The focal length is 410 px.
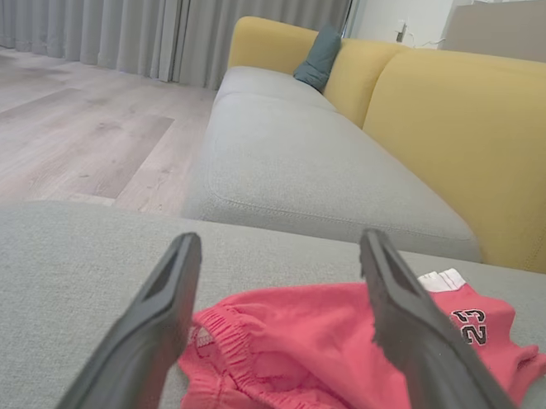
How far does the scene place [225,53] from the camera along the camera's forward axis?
11.981 ft

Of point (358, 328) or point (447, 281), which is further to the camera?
point (447, 281)

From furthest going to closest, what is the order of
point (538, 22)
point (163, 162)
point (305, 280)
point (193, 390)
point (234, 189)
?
point (163, 162) > point (538, 22) > point (234, 189) > point (305, 280) > point (193, 390)

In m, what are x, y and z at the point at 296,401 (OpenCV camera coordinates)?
(0.012, 0.106, 0.213)

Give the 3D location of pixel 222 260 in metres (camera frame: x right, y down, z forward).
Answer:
(-0.052, 0.058, 0.416)

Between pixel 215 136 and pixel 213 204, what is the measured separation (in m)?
0.367

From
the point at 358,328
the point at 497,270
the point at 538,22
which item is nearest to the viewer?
the point at 358,328

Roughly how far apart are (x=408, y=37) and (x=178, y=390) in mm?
2367

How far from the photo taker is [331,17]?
362.4cm

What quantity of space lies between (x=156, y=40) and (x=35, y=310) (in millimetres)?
3665

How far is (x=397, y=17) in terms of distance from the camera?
242.5 cm

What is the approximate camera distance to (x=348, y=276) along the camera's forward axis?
0.435m

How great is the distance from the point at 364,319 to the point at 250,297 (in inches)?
4.14

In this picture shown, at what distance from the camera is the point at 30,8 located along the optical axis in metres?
3.336

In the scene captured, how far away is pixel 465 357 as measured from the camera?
0.220ft

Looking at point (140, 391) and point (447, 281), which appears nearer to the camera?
point (140, 391)

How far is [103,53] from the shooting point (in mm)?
3515

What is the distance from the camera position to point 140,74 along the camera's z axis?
3.617 metres

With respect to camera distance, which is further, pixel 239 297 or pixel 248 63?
pixel 248 63

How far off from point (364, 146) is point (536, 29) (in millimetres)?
679

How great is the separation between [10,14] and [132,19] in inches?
39.54

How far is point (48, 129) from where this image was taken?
5.863 feet

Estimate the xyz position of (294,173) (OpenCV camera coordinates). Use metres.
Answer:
(0.041, -0.059, 0.778)
